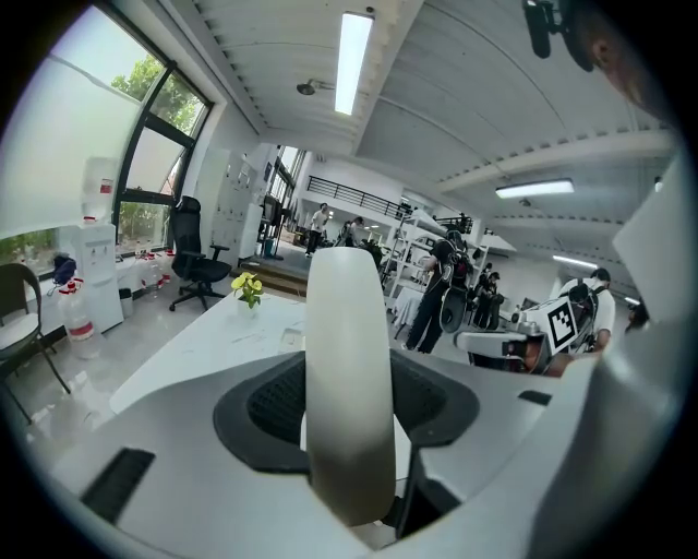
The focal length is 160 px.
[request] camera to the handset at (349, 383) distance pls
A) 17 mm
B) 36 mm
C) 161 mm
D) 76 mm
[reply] D)
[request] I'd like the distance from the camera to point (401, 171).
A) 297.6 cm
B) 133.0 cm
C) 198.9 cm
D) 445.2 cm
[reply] A)
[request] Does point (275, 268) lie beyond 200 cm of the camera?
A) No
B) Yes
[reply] B)
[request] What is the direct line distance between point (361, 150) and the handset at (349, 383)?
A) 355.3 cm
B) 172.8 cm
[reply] A)
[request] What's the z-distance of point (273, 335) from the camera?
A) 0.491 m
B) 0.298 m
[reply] A)
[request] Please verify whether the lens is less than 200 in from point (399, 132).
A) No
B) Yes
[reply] B)
